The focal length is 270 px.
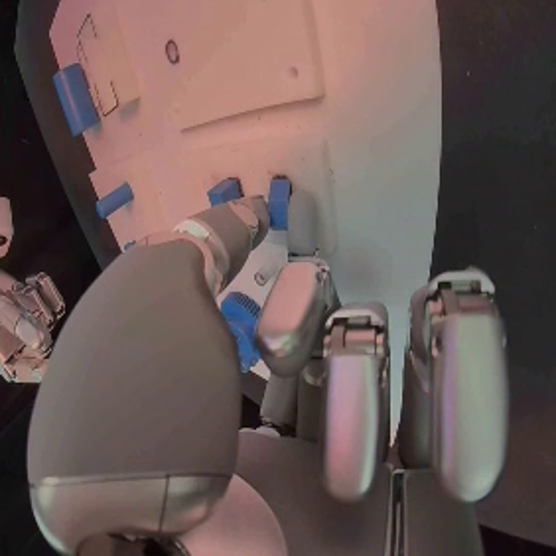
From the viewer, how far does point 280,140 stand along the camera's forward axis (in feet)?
0.453

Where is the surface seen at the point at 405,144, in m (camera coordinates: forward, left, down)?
(0.110, -0.058, -0.048)

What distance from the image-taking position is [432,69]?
0.286ft

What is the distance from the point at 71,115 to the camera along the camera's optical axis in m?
0.204

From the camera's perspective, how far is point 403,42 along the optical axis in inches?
3.45

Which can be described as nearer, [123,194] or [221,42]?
[221,42]

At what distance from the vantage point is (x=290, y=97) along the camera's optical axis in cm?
11.9

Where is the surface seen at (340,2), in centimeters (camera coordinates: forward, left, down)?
(9.0, -2.9, -9.3)

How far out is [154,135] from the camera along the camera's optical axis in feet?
0.643

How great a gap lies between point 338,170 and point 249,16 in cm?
7.6

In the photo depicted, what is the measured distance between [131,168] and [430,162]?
0.258m

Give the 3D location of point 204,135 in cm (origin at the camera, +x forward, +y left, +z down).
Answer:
(16.8, 4.9, -7.8)

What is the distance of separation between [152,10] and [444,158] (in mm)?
183

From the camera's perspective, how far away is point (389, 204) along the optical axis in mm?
129

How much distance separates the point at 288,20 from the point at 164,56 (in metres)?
0.093

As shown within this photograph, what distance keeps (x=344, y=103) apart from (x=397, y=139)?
0.028 meters

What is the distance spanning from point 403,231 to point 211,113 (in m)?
0.121

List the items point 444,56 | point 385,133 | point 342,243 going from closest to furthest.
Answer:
point 444,56 < point 385,133 < point 342,243

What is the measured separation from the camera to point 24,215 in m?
0.671

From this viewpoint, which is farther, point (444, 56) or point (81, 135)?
point (81, 135)

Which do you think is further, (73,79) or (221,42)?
(73,79)

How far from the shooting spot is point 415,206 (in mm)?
122

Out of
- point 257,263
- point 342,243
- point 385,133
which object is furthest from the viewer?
point 257,263
